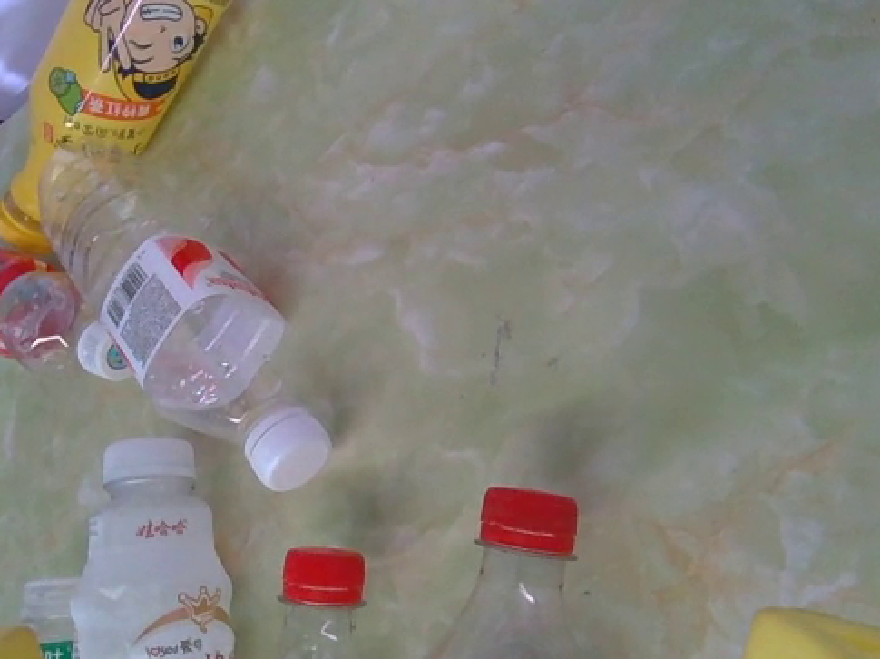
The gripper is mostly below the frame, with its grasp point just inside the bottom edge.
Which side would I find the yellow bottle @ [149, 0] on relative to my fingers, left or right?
left
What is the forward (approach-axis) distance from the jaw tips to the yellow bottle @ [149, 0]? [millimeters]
315
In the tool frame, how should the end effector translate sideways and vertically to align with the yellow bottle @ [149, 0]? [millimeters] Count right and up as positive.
[-113, 95]
